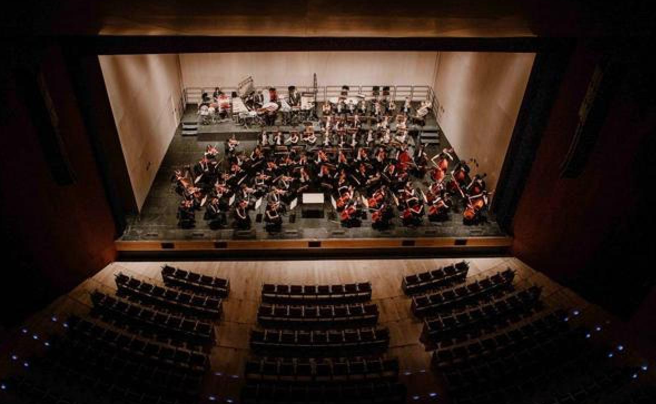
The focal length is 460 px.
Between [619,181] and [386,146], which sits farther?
[386,146]

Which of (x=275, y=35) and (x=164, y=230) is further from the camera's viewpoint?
(x=164, y=230)

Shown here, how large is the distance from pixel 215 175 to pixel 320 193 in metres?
2.80

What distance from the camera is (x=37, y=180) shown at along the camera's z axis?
7.56 m

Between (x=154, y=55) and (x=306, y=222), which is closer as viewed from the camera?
(x=306, y=222)

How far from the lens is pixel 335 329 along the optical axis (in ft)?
28.0

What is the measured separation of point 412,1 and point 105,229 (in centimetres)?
774

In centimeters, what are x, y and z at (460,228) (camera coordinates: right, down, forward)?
(303, 61, 1044)

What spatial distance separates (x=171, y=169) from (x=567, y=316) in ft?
33.2

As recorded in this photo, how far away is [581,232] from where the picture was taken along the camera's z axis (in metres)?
8.68

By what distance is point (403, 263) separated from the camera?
10157 mm

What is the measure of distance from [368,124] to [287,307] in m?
7.38

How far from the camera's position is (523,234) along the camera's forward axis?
32.8ft

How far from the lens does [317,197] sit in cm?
1049

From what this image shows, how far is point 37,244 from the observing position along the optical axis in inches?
311

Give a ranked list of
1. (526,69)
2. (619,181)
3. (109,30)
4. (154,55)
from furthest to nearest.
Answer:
(154,55) > (526,69) > (619,181) > (109,30)

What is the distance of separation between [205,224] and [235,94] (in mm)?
5372

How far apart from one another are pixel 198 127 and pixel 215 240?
555 centimetres

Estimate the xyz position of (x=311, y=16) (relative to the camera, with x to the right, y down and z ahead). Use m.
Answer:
(-0.20, -2.18, 5.34)

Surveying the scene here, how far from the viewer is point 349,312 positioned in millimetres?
8535

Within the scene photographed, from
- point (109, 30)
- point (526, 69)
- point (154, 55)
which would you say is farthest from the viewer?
point (154, 55)

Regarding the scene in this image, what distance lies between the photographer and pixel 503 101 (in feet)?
34.4

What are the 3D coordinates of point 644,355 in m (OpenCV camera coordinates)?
(5.49, 2.67, 7.95)
